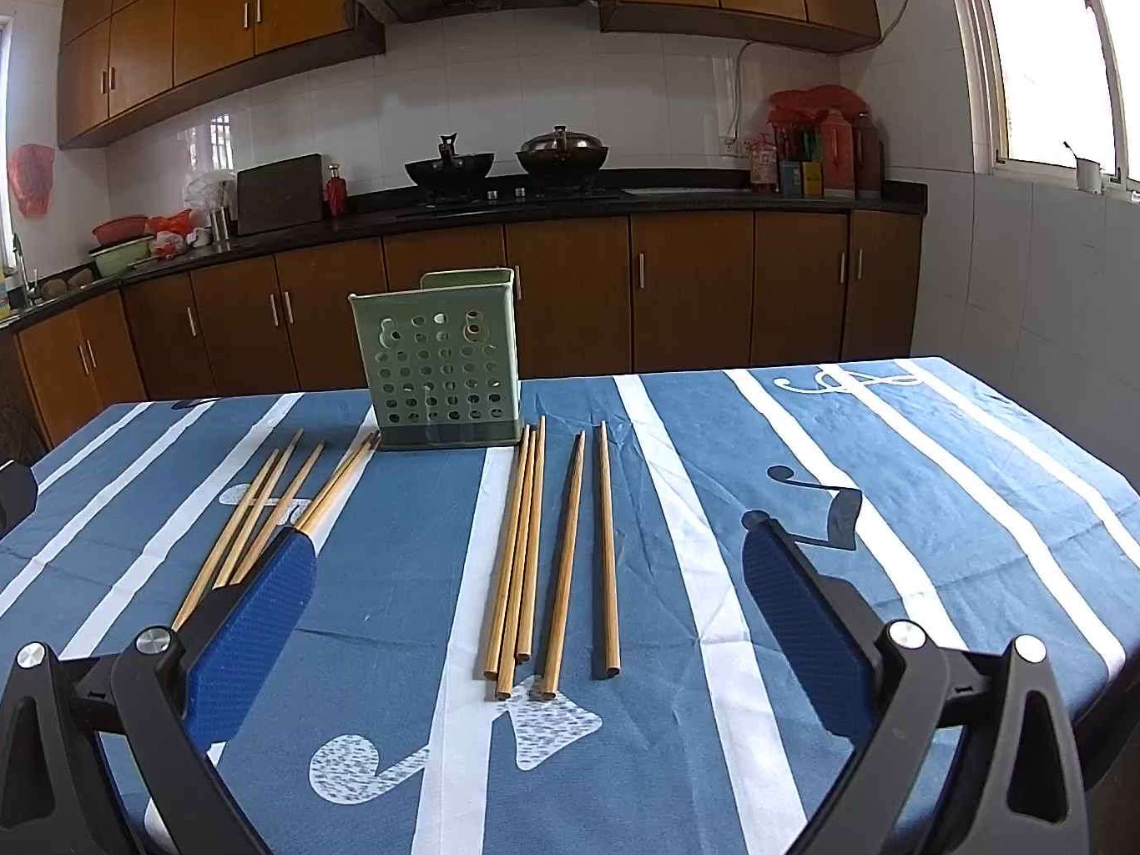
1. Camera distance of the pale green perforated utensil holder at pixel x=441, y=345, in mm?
About 413 mm
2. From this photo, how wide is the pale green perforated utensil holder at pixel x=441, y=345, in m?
About 0.129 m
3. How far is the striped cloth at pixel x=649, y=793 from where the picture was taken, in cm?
About 16.0 cm
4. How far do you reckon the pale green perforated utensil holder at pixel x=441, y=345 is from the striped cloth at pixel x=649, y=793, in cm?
About 34.5 cm
